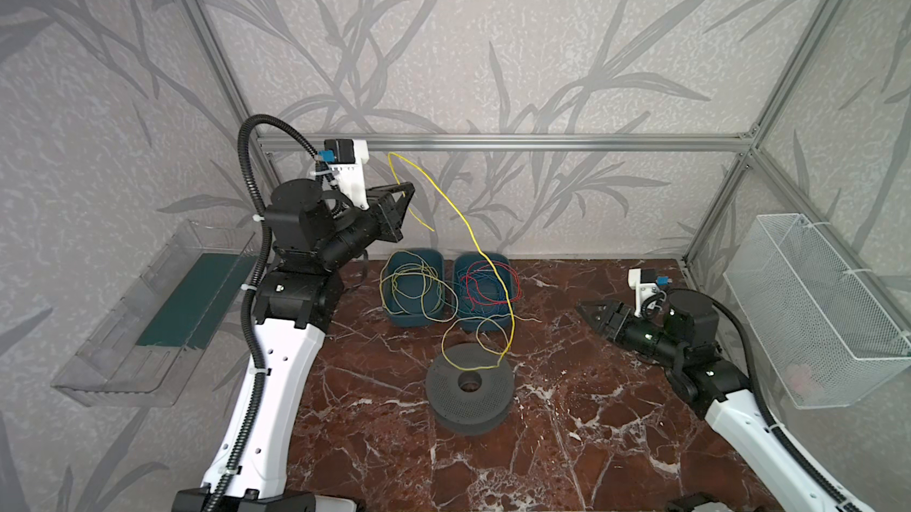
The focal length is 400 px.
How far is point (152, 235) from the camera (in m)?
0.690
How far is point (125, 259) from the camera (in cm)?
63.8
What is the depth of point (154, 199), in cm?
69.2
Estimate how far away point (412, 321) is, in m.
1.068
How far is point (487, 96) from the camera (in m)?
0.907
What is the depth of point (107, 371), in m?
0.604
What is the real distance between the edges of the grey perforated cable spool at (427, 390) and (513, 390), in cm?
19.1
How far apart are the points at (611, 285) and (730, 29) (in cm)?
64.5
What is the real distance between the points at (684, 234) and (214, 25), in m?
1.279
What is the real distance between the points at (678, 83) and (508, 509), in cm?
97.9
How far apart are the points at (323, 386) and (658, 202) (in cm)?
103.3
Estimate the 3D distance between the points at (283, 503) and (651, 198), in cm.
109.7
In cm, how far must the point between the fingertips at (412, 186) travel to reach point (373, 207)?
10.7
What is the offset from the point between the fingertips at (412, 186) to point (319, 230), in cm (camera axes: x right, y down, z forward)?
-8.2, 9.2, -15.3
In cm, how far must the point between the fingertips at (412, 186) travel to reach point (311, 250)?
21.4
